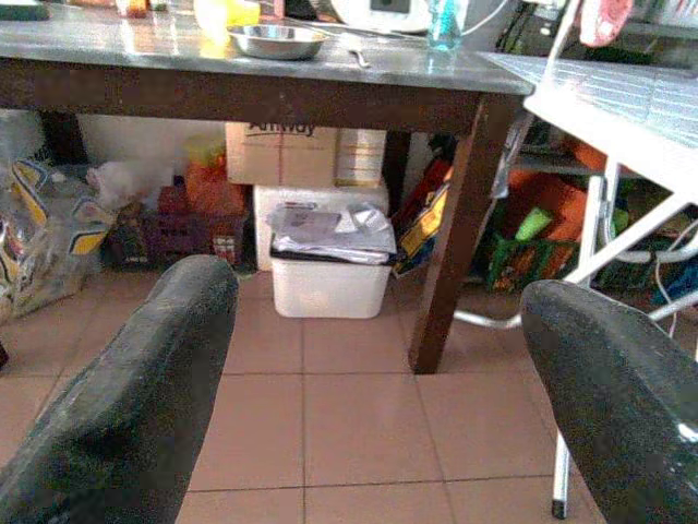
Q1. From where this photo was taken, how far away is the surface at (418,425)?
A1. 0.978 m

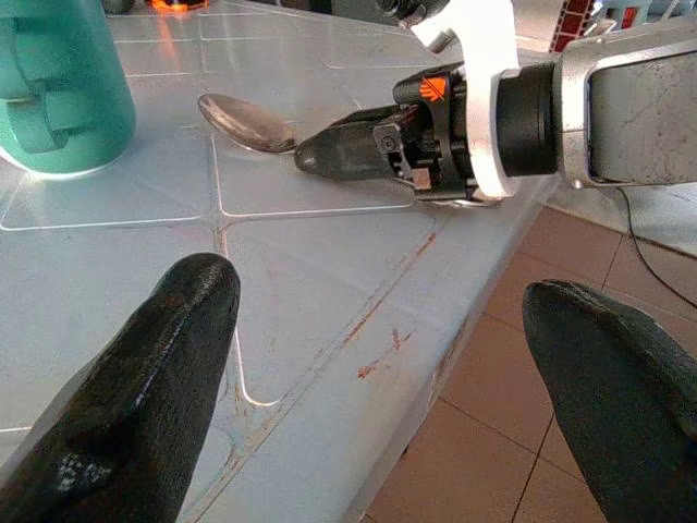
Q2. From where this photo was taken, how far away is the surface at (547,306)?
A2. 0.092 m

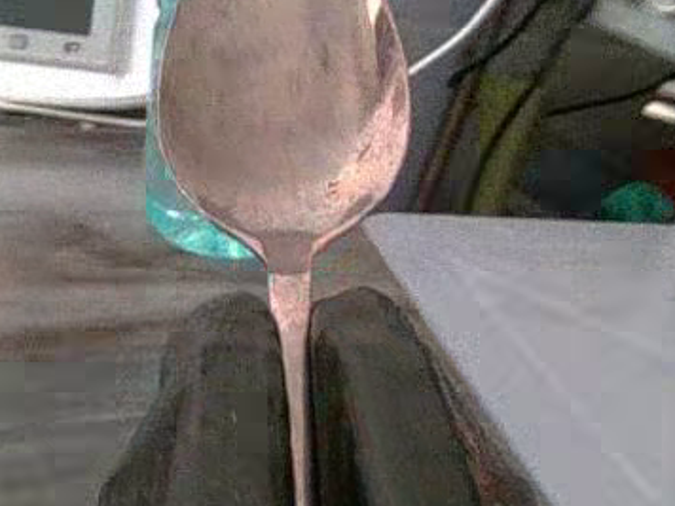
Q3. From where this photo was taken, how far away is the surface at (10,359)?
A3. 0.217 m

